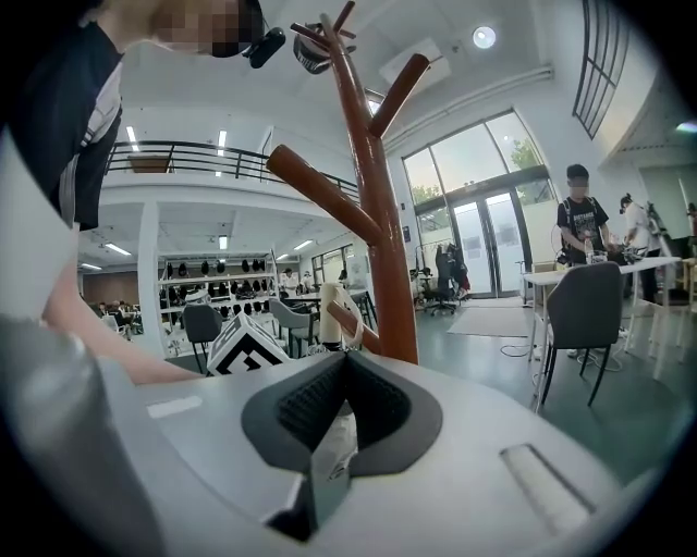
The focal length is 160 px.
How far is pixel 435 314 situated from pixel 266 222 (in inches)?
162.53

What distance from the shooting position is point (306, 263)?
5.935 m

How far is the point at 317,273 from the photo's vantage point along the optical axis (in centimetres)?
583.4

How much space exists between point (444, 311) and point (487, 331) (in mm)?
1258

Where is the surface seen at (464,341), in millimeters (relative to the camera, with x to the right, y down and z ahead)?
(1308, 780, 1573)

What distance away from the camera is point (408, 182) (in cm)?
409.1

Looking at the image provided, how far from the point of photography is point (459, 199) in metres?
3.286

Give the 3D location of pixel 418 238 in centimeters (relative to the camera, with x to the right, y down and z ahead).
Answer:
(175.9, -86.7, 396.3)

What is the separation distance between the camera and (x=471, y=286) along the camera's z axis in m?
3.278

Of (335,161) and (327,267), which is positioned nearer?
(335,161)

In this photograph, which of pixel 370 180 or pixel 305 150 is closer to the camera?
pixel 370 180

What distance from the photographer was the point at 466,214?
10.565 ft

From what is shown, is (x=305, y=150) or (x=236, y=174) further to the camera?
(x=305, y=150)

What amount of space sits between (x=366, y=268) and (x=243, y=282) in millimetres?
3135

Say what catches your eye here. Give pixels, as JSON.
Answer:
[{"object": "windows", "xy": [479, 208]}]

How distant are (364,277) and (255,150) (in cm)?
501.8

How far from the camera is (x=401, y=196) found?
4.173 m

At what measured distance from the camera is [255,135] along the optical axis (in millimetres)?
3288
